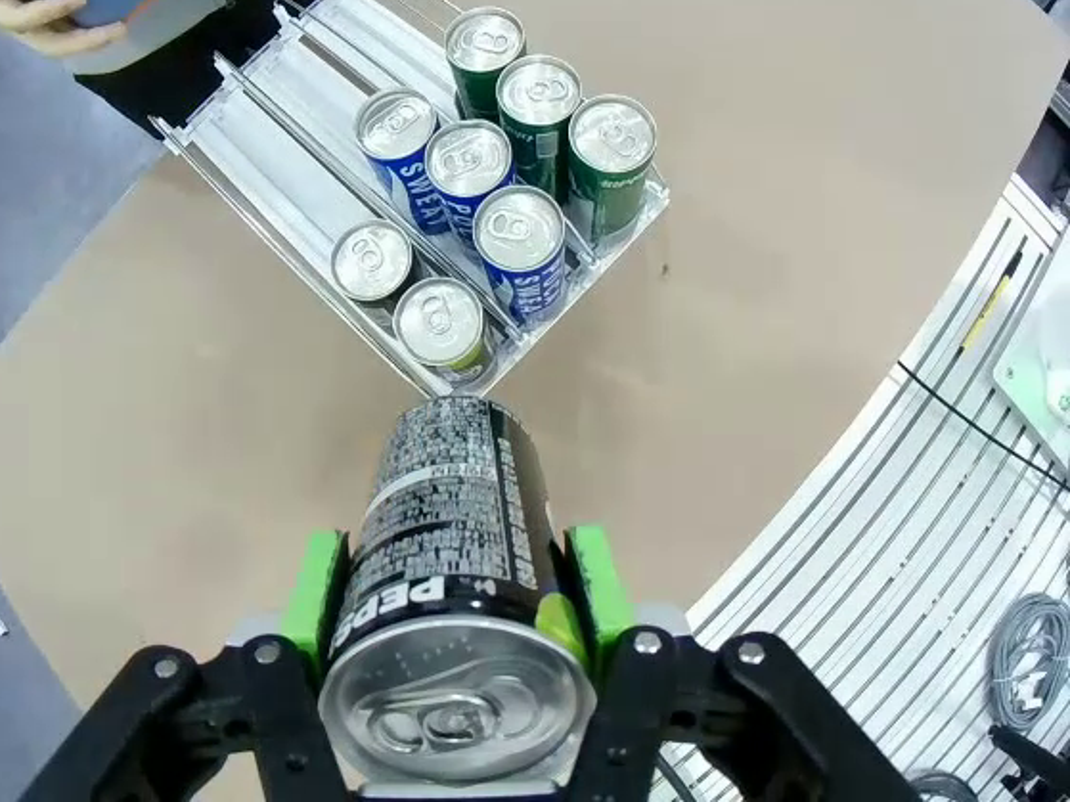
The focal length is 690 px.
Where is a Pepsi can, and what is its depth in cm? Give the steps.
Position in the image: (468, 159)
Opposite edges: (442, 197), (512, 166)
Span in the image = sqrt((512 - 442)^2 + (197 - 166)^2) = 77 px
Physical span: about 4.4 cm
Depth = focal length * physical span / span in the image = 690 * 4.4 / 77 = 39.4 cm
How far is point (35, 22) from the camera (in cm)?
32.5
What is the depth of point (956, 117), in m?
0.494
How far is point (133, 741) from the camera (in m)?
0.081
